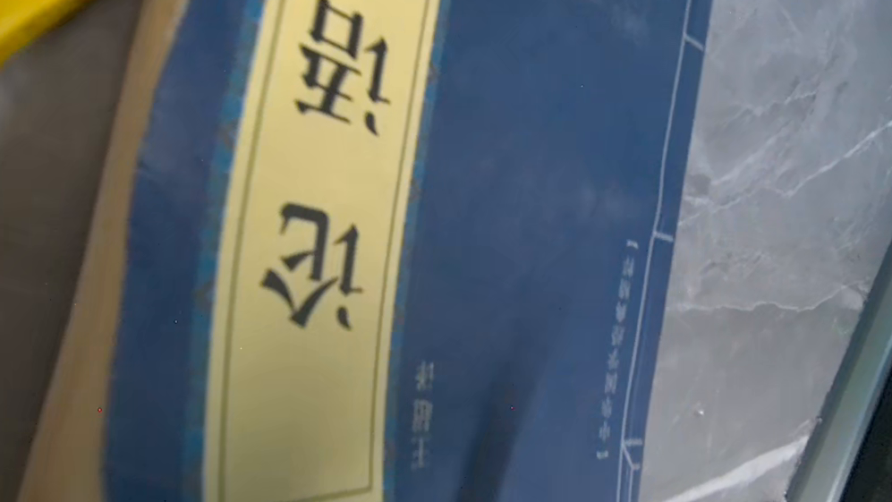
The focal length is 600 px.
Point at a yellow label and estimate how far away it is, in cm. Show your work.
Location: (314, 219)
Endpoints: (232, 171), (409, 193)
Apparent span = sqrt((409 - 232)^2 + (193 - 171)^2) = 178 px
Actual span: about 3.1 cm
Distance = focal length * actual span / apparent span = 600 * 3.1 / 178 = 10.4 cm
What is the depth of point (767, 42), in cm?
20.2
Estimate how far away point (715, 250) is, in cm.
18.8
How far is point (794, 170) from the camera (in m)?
0.216
